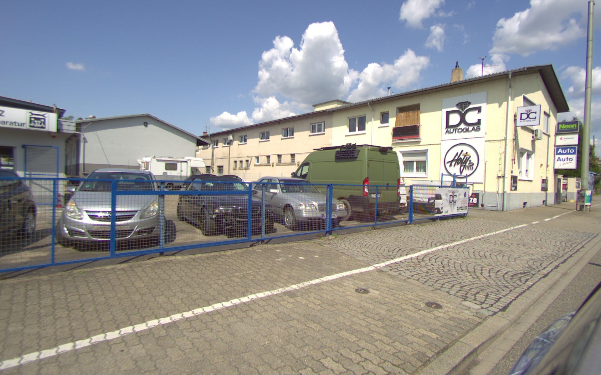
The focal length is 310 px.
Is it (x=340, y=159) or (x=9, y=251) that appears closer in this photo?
(x=9, y=251)

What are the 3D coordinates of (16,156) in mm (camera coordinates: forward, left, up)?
(10945, 9865, 950)

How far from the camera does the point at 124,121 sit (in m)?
30.3

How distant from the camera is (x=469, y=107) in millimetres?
18337

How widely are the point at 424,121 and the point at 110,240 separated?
19.6m

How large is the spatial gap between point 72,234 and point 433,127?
781 inches

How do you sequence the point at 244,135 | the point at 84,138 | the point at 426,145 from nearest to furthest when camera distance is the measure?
the point at 426,145
the point at 84,138
the point at 244,135

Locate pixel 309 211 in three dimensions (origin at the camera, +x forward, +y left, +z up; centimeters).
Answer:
(823, -33, -71)

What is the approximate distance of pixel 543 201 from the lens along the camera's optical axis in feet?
68.6

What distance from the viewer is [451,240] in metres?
7.70

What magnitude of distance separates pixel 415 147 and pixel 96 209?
64.0 feet

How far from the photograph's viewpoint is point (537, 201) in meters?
20.0

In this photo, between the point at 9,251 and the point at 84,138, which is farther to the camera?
the point at 84,138

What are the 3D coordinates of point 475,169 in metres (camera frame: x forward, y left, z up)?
(17.97, -10.35, 0.81)

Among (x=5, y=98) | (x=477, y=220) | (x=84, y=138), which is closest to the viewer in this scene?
(x=477, y=220)

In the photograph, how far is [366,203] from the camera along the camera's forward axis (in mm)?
10054

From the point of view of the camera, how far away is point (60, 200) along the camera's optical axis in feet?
13.4

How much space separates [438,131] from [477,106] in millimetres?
2554

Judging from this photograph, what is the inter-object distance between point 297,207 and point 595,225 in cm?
1242

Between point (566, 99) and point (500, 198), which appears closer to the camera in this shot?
point (500, 198)

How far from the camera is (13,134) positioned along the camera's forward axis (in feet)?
35.3

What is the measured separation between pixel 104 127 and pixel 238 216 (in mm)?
28258

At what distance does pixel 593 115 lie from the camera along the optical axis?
18.4 metres
